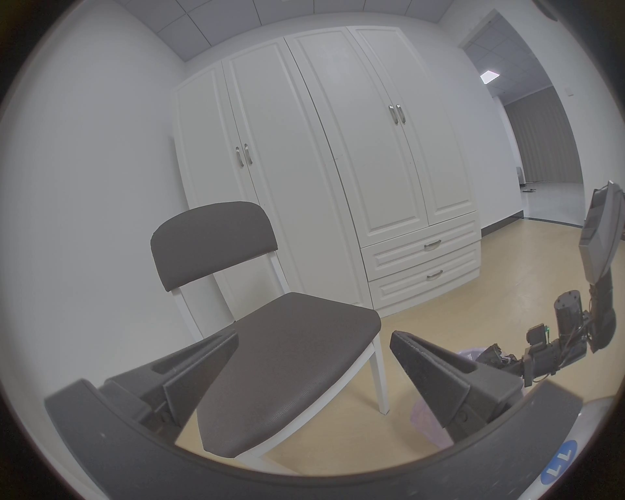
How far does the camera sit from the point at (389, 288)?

854 millimetres.

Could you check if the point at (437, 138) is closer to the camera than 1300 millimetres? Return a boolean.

True

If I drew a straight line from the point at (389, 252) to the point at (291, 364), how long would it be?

719 millimetres.

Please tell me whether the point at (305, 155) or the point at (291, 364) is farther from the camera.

The point at (305, 155).

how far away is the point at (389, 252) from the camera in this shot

805 millimetres.

